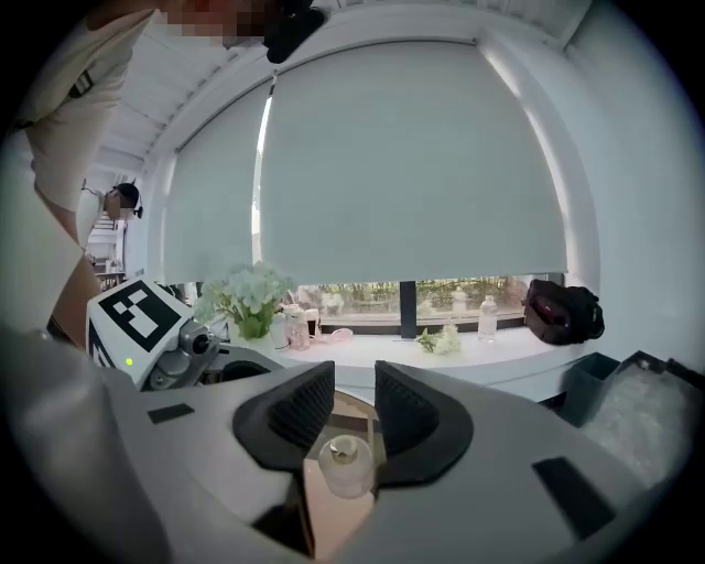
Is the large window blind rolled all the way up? No, it is pulled down over most of the window.
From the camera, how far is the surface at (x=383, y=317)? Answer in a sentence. The range from the camera to the surface at (x=383, y=317) is 39.0in.
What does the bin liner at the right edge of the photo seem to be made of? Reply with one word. Plastic
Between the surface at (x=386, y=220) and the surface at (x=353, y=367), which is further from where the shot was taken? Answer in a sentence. Comparing how far the surface at (x=353, y=367) and the surface at (x=386, y=220) are from the camera, the farther is the surface at (x=386, y=220).
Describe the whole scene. A fisheye view looks past a gripper with black ridged fingers toward a large window covered by pale blinds. Along the sill are flowers, a clear bottle, a dark bag and some other small items. A person stands close by on the left, with another person wearing a dark cap farther back.
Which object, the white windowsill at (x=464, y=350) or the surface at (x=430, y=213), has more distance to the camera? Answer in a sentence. Of the white windowsill at (x=464, y=350) and the surface at (x=430, y=213), the one sitting further away is the surface at (x=430, y=213).
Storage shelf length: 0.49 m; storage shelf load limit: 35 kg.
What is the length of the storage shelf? 0.49 m
